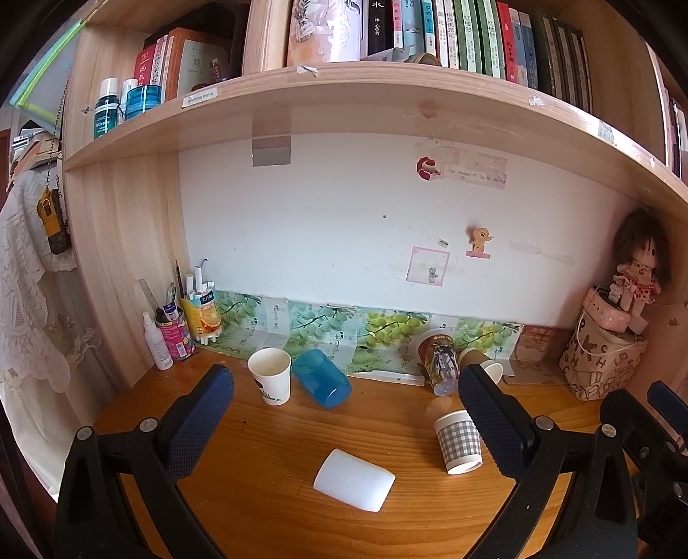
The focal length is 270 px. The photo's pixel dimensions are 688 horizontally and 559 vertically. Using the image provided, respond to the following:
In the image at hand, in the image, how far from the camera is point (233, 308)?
2.048 ft

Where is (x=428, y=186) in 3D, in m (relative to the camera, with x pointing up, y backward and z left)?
(0.162, -0.435, -0.148)

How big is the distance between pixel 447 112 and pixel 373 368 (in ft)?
1.534

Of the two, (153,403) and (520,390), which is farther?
(520,390)

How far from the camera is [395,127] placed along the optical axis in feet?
1.092

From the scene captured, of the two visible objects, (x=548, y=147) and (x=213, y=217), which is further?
(x=213, y=217)

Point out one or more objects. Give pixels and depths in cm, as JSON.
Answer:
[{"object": "grey checked paper cup", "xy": [459, 442], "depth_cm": 30.1}, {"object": "brown paper cup", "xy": [471, 356], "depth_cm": 47.7}, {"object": "white paper cup", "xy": [270, 375], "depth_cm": 38.9}, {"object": "bookshelf", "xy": [343, 101], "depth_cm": 20.2}, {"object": "spray bottle", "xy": [159, 346], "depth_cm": 45.4}, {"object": "wooden desk", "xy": [264, 491], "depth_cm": 27.4}]

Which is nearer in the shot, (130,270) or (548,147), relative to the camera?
(548,147)

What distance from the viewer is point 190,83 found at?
32.0cm

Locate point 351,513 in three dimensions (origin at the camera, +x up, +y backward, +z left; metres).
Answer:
(-0.304, -0.254, -0.011)

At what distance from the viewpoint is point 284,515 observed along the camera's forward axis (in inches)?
9.59

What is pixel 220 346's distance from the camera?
0.568m

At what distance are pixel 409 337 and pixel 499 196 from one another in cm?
34.1

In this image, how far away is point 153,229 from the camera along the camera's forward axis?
1.513ft

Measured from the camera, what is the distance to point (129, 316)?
16.15 inches

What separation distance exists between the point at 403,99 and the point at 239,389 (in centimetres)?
51.2

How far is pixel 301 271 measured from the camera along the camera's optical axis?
549 millimetres

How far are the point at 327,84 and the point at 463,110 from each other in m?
0.116
